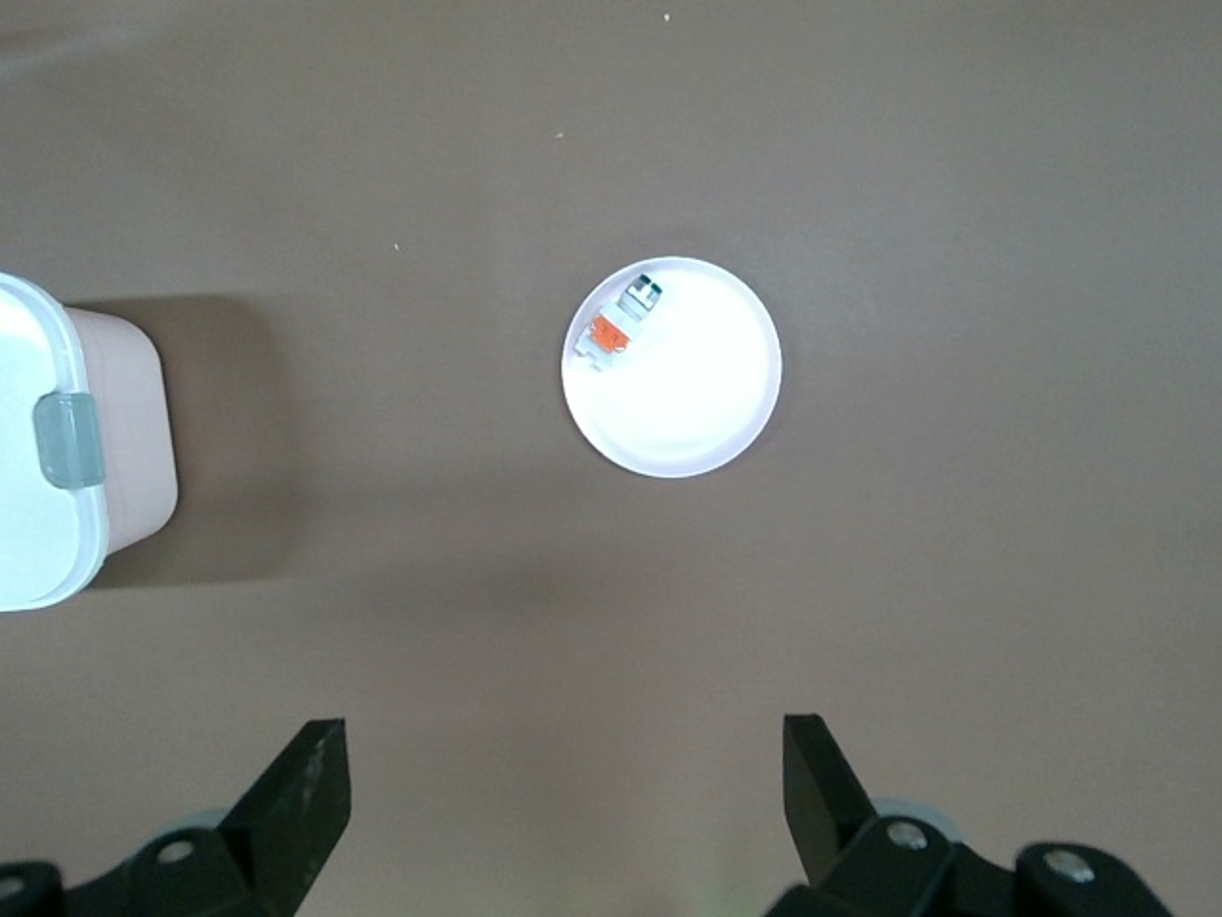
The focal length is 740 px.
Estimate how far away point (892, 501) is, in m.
0.648
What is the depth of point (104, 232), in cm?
64.1
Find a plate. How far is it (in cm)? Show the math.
Location: (684, 400)
Endpoints: (594, 289), (748, 443)
Span in pixels = √((748 − 594)² + (443 − 289)²) = 218 px
Real span ≈ 18.5 cm
Depth = focal length × real span ÷ span in pixels = 740 × 18.5 ÷ 218 = 62.8 cm
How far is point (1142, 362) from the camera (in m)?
0.626
